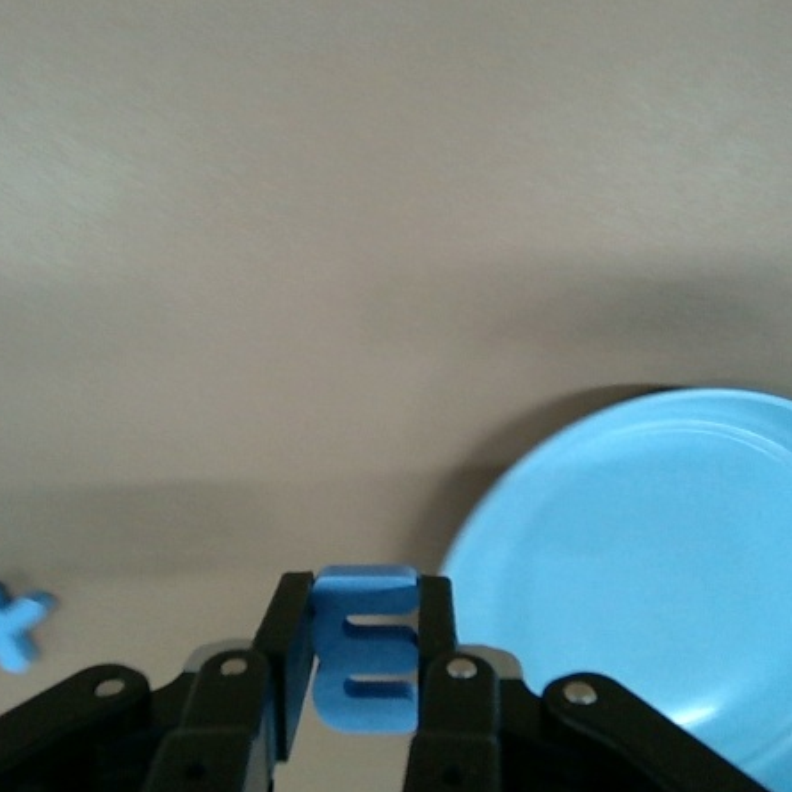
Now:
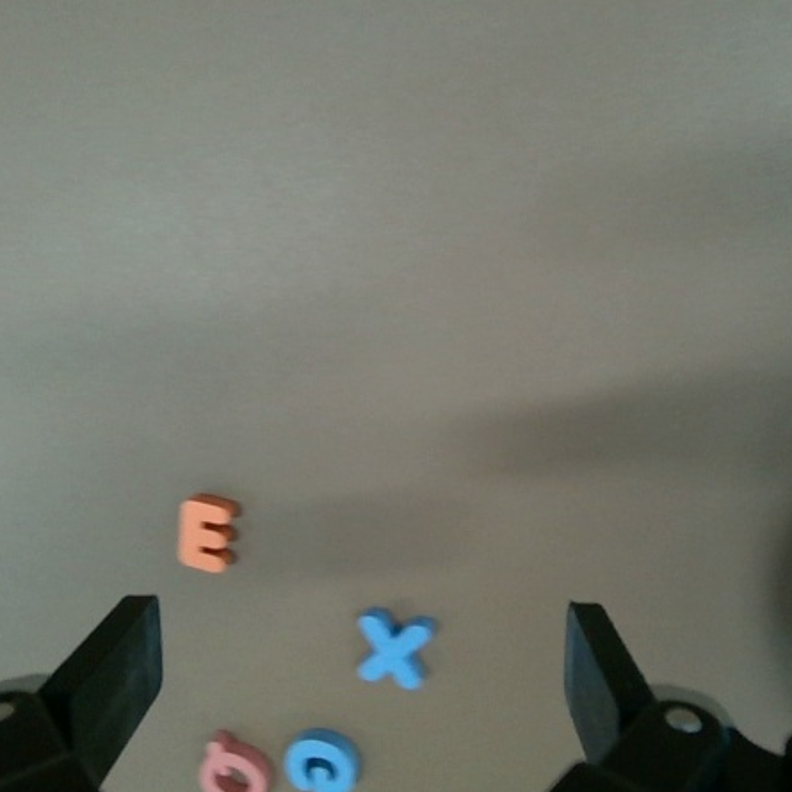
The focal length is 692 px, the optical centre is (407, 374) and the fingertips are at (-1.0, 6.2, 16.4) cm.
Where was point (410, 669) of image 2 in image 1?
[17, 649]
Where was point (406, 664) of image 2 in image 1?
[13, 643]
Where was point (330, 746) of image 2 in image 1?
out of view
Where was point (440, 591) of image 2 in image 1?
[63, 570]
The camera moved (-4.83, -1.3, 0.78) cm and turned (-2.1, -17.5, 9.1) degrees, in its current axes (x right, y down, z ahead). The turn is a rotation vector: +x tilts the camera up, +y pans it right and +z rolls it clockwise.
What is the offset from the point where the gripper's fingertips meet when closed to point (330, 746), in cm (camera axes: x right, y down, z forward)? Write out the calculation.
Match in image 1: out of view, so can't triangulate
Estimated depth ≈ 30.5 cm
Right of the camera ≈ -3.5 cm
Down from the camera ≈ 16.6 cm
Offset = (right, down, depth) − fingertips = (-3.5, 16.6, 30.5) − (-1.0, 6.2, 16.4) = (-2.5, 10.4, 14.1) cm
Between the fingers? no
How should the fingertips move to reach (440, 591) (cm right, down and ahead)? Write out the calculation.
Match in image 1: (63, 570)
Lens distortion: small
With the camera's turn undone = (63, 570) rotated by (2.1, 17.5, -9.1) degrees = (328, 558)
Shift in x = 328 − 440 = -112 px
Pixels from centre = 328 − 407 = -79 px
Depth = (focal length × move right − pixels from centre × move ahead) / shift = (692 × (-4.83) − (-79) × 0.78) / (-112) = (-3342.36 − (-61.62)) / (-112) = -3280.74 / (-112) = 29.3 cm
Right of the camera = (x − centre x) × depth / focal length = (440 − 407) × 29.3 / 692 = 1.4 cm
Down from the camera = (y − centre y) × depth / focal length = (591 − 374) × 29.3 / 692 = 9.2 cm
Offset = (right, down, depth) − fingertips = (1.4, 9.2, 29.3) − (-1.0, 6.2, 16.4) = (2.4, 3.0, 12.9) cm
Between the fingers? no
